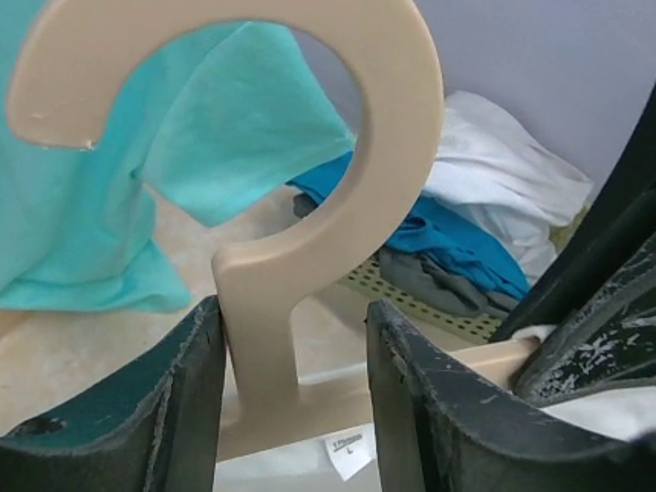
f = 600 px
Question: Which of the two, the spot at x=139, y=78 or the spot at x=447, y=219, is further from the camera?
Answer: spot at x=447, y=219

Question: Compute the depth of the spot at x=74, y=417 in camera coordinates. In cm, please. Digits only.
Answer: 7.6

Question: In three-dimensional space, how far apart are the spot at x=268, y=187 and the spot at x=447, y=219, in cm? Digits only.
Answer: 30.5

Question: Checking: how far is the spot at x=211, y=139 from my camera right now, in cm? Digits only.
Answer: 38.3

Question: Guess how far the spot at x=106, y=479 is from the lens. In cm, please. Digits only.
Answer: 5.8

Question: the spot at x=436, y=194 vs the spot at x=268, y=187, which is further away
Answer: spot at x=436, y=194

